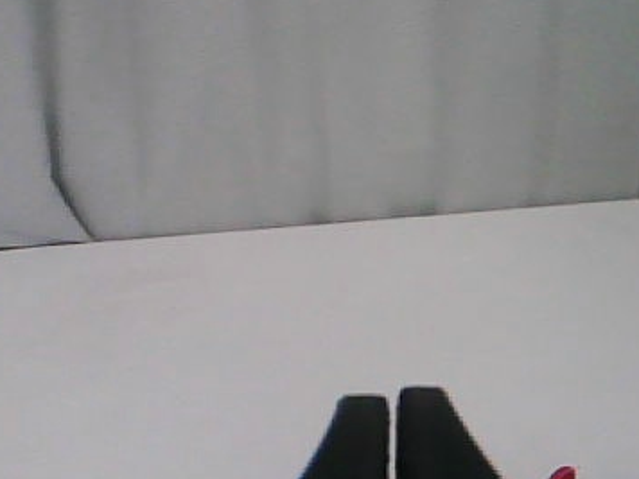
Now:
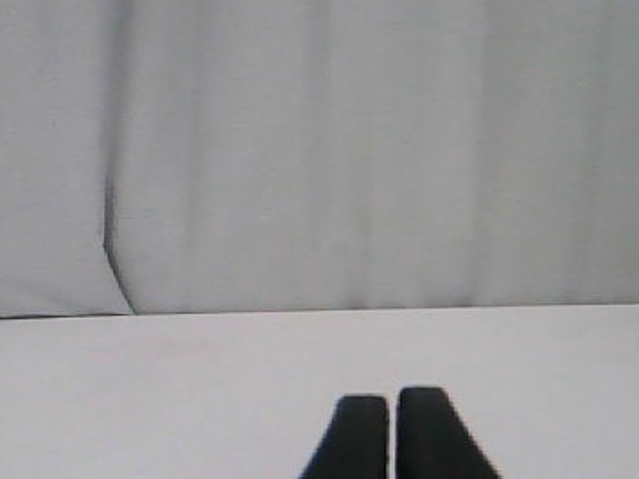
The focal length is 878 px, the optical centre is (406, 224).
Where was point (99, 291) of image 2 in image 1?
[54, 221]
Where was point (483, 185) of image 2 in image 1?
[443, 94]
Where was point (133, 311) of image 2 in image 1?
[92, 238]
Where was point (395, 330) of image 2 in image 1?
[360, 246]
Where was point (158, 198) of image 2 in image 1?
[104, 124]
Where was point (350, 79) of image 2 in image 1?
out of view
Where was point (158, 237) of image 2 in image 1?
[109, 164]
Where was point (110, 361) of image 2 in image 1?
[72, 296]
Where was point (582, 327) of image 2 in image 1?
[547, 231]
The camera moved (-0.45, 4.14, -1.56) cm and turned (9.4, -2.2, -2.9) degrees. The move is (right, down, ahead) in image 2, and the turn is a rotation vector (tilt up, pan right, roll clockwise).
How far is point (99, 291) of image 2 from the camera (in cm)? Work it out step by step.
In image 1: (54, 221)
Lens distortion: small
With the camera's turn undone = (54, 221) rotated by (-9.4, 2.2, 2.9) degrees = (86, 348)
Parallax in y = 348 - 291 = 57 px
Pixels from centre = 348 - 224 = 124 px
Depth = (focal length * move down - pixels from centre * move ahead) / parallax = (878 * 4.14 - 124 * (-1.56)) / 57 = (3634.92 - (-193.44)) / 57 = 3828.36 / 57 = 67.2 cm
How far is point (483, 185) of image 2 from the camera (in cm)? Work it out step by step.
In image 1: (443, 94)
Lens distortion: small
With the camera's turn undone = (443, 94) rotated by (-9.4, 2.2, 2.9) degrees = (479, 242)
Parallax in y = 242 - 185 = 57 px
Pixels from centre = 242 - 224 = 18 px
Depth = (focal length * move down - pixels from centre * move ahead) / parallax = (878 * 4.14 - 18 * (-1.56)) / 57 = (3634.92 - (-28.08)) / 57 = 3663 / 57 = 64.3 cm
